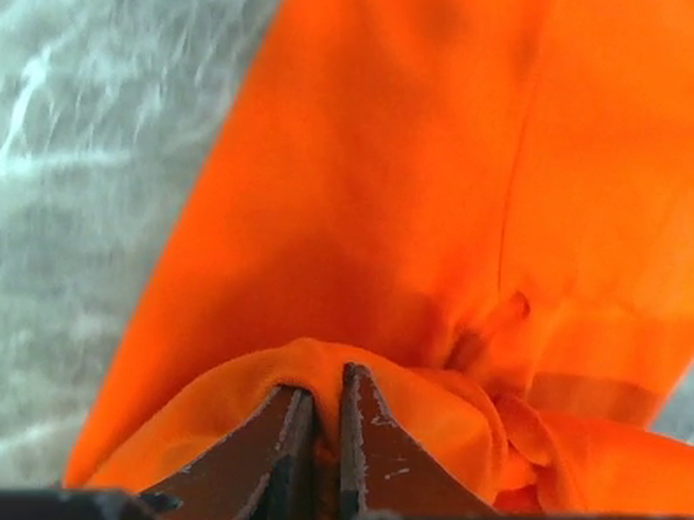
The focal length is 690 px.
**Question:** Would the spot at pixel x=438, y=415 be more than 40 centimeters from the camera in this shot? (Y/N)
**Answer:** N

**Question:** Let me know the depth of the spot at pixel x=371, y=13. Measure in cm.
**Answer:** 17.1 centimeters

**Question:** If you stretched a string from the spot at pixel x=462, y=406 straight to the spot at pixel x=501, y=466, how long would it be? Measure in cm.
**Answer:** 2.4 centimeters

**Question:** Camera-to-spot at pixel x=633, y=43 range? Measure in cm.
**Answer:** 19.8 centimeters

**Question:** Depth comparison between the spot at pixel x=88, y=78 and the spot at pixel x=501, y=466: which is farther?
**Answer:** the spot at pixel x=501, y=466

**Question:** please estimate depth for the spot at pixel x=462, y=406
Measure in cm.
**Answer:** 19.1 centimeters

